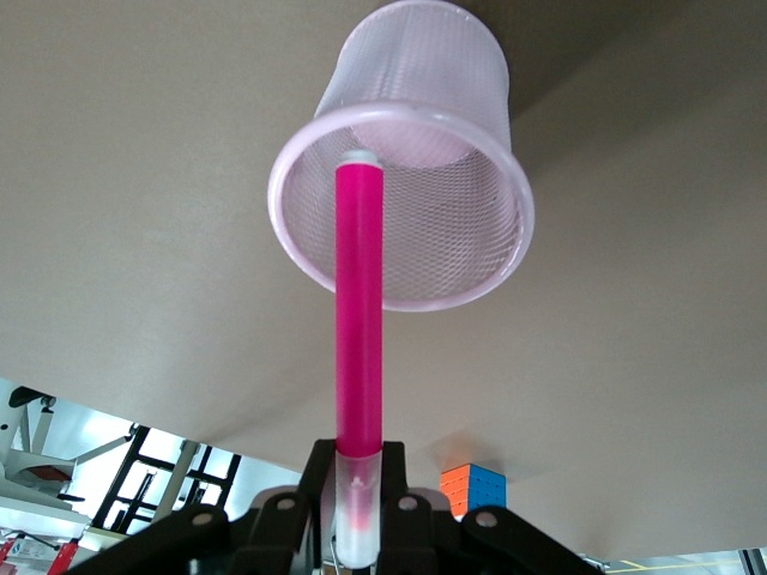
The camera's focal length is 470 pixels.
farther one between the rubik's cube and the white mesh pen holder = rubik's cube
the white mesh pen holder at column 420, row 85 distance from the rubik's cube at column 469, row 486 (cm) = 52.2
